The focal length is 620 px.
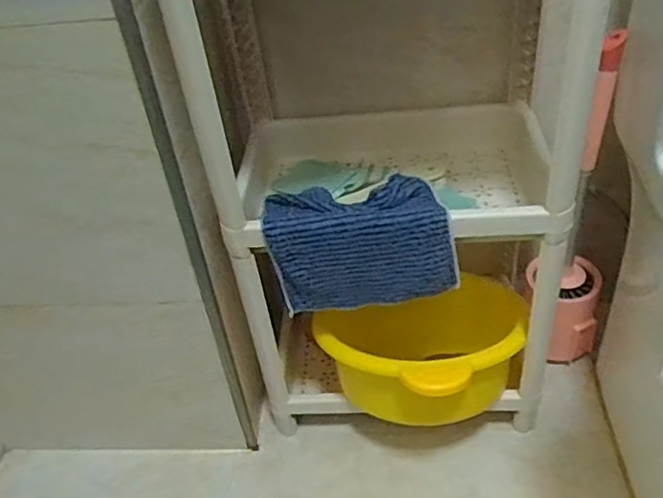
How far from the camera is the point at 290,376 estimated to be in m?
0.902

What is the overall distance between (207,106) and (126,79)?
0.225ft

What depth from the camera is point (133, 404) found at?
0.851m

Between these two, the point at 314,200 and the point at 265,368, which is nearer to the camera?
the point at 314,200

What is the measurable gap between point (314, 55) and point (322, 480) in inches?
20.99

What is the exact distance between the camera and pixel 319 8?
72.2 centimetres

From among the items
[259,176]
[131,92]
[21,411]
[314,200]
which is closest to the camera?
[131,92]

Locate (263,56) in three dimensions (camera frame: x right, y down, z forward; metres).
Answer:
(-0.081, -0.231, 0.744)

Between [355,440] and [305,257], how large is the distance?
33.4cm

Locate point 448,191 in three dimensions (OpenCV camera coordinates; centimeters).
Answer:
(13.2, -6.5, 69.9)

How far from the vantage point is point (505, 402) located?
2.575 ft

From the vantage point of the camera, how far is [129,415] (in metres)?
0.861

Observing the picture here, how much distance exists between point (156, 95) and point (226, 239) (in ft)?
0.578

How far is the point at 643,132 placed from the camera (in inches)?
26.58

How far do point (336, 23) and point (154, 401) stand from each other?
0.547 meters

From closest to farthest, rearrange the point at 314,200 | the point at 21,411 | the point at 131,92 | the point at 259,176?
1. the point at 131,92
2. the point at 314,200
3. the point at 259,176
4. the point at 21,411

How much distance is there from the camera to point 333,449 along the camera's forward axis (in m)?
0.837

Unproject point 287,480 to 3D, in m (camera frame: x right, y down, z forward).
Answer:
(-0.057, 0.298, 0.799)

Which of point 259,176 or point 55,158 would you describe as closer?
point 55,158

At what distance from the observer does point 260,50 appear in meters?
0.737

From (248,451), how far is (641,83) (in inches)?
25.77

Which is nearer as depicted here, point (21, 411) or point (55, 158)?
point (55, 158)

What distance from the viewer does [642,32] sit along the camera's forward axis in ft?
2.066
